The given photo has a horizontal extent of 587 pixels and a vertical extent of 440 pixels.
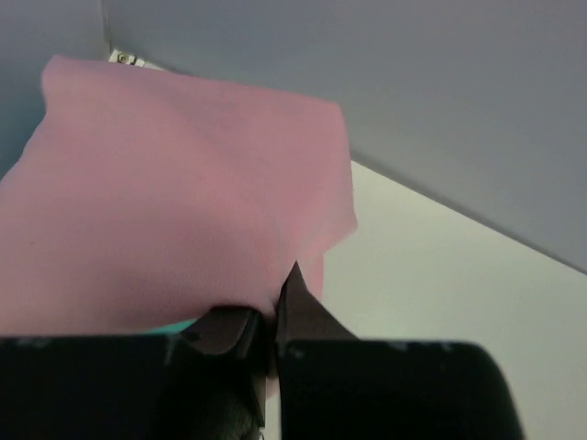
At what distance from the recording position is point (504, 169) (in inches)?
17.30

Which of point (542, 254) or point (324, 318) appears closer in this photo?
point (324, 318)

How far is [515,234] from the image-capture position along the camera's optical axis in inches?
23.74

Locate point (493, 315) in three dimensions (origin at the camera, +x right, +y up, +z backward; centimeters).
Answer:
(31.9, -14.4, -56.3)

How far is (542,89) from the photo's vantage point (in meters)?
0.307

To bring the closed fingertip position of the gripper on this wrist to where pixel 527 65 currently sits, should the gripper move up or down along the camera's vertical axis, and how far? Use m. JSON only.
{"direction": "up", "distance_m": 0.146}

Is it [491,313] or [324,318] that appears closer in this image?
[324,318]

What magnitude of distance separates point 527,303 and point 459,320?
0.501 ft

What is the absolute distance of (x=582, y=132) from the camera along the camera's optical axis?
0.339 meters

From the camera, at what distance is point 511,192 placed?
0.488 metres

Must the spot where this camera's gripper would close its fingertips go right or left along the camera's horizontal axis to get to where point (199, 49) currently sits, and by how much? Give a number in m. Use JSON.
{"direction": "left", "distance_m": 0.099}

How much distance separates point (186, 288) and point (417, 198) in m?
0.494

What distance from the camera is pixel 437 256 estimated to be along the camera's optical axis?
0.539 meters

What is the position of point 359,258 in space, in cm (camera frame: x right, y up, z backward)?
(9.3, -4.7, -49.3)

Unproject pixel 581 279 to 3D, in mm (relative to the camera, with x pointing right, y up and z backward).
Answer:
(527, -100, -649)

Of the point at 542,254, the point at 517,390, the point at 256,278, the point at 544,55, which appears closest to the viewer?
the point at 256,278

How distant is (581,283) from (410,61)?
0.589 metres

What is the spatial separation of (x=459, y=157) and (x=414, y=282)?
0.608 ft

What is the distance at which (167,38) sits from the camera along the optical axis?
404 millimetres

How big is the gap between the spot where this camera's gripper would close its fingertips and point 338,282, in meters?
0.339

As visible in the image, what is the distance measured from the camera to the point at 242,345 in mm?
68

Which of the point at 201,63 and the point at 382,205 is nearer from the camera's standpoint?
the point at 201,63

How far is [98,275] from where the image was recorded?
0.364 ft

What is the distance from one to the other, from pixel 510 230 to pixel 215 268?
62.9 cm

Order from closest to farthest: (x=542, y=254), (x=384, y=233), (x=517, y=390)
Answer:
1. (x=384, y=233)
2. (x=517, y=390)
3. (x=542, y=254)

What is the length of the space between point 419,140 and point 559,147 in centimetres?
14.3

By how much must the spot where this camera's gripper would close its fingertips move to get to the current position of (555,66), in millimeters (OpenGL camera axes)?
(213, 142, -132)
